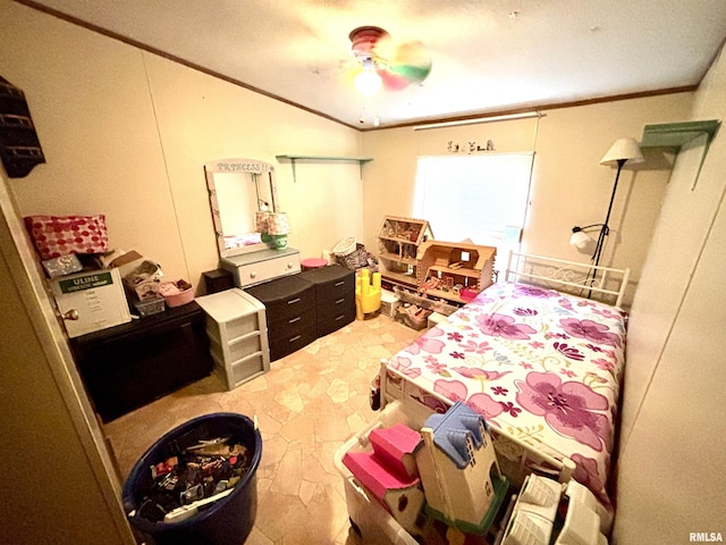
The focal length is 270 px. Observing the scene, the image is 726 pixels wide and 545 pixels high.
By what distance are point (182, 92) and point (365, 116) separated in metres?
1.76

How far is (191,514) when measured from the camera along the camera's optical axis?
112 cm

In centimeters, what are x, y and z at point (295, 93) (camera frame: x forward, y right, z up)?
(259, -64, 169)

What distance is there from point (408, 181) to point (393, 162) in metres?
0.33

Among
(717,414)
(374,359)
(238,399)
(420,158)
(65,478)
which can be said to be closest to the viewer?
(717,414)

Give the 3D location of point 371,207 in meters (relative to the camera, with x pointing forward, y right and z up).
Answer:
(3.85, 0.12, 0.91)

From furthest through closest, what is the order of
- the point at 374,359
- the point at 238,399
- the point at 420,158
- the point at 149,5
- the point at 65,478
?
the point at 420,158 > the point at 374,359 > the point at 238,399 > the point at 149,5 > the point at 65,478

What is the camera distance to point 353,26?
1.48 meters

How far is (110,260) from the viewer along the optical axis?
1969 millimetres

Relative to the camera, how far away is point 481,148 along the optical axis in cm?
279

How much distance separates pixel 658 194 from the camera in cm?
204

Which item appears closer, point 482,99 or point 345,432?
point 345,432

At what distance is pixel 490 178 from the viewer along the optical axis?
2805 mm

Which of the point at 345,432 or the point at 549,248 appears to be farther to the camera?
the point at 549,248

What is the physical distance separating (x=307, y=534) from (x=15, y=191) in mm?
2550

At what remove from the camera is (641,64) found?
1.58 meters

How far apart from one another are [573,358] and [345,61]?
7.90 ft

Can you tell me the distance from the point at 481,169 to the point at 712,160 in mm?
1930

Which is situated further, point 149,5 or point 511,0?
point 149,5

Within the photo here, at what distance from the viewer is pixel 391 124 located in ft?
10.9

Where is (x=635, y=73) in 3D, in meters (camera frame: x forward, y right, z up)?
(1.69, 1.68, 1.23)

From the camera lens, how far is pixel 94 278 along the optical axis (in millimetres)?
1736

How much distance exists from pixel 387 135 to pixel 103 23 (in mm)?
2600
